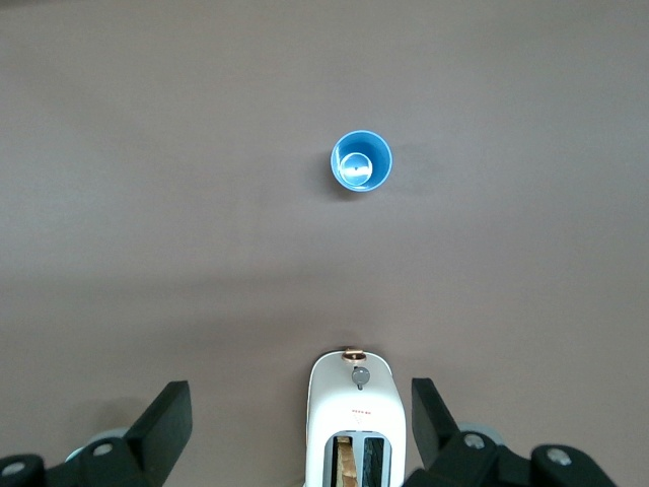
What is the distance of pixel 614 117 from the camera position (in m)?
0.620

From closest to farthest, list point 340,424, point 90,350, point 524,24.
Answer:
1. point 340,424
2. point 524,24
3. point 90,350

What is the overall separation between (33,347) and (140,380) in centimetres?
19.1

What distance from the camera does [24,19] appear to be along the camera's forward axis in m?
0.616

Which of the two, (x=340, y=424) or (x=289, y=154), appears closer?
(x=340, y=424)

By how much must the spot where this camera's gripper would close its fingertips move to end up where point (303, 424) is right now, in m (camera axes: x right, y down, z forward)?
(-0.030, 0.250, 0.510)

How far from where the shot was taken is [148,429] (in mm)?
116

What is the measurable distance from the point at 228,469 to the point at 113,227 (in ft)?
1.513

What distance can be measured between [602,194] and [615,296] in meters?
0.172

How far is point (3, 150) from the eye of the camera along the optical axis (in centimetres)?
63.5

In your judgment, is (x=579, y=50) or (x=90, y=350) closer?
(x=579, y=50)

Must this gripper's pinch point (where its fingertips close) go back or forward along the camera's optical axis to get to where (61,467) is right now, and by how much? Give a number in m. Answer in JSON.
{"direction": "back", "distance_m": 0.057}

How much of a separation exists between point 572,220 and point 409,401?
1.325ft

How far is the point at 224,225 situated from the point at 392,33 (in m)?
0.406

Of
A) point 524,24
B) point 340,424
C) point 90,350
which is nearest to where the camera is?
point 340,424

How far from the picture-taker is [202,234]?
645mm

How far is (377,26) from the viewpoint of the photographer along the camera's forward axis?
0.612m

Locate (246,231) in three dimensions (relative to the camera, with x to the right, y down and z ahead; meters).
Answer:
(-0.131, -0.022, 0.644)

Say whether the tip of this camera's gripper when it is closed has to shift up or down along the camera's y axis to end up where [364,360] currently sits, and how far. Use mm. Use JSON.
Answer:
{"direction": "down", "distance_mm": 118}

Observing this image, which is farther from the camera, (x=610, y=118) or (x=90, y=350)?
(x=90, y=350)

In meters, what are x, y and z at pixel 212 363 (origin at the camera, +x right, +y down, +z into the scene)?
(-0.195, 0.202, 0.665)

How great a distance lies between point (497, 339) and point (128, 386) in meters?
0.634

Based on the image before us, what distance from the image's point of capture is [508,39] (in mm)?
611

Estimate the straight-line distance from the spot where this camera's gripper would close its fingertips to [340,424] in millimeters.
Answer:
371

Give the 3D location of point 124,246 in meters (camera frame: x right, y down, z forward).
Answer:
(-0.337, 0.002, 0.648)

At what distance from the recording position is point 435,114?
0.623 meters

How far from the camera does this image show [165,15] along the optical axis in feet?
2.012
